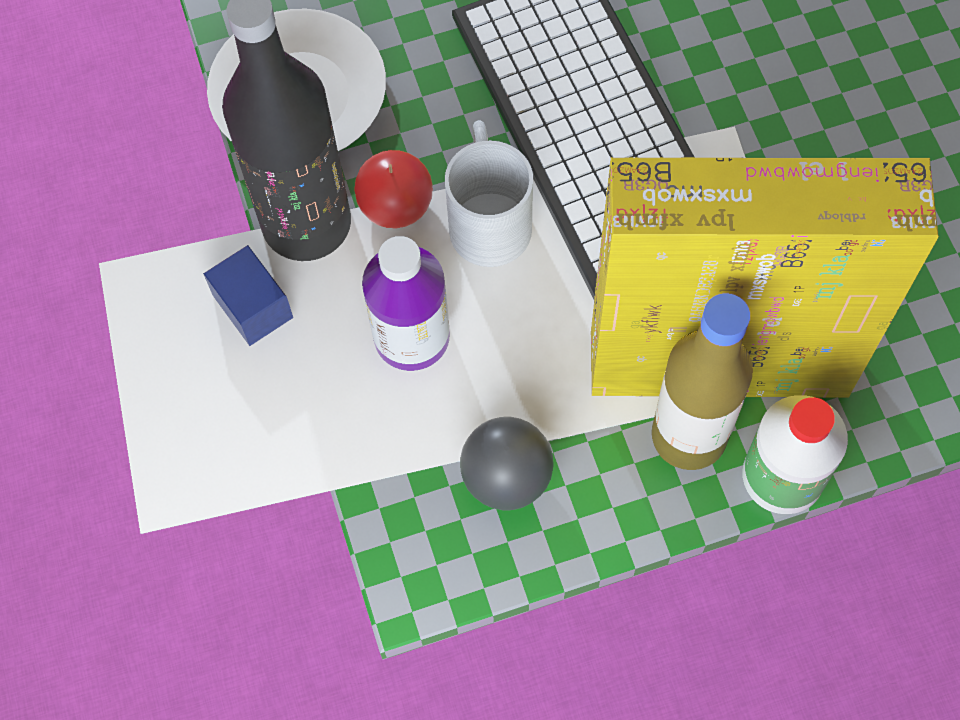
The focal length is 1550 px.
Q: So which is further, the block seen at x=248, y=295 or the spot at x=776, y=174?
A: The block seen at x=248, y=295
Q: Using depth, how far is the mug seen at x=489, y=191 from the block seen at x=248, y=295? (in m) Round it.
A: Around 0.2 m
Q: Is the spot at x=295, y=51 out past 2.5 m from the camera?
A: No
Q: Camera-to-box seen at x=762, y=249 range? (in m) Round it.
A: Around 1.0 m
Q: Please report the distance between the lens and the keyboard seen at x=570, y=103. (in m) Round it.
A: Around 1.3 m
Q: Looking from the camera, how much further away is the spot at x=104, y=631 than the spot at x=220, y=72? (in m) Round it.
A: Around 0.8 m
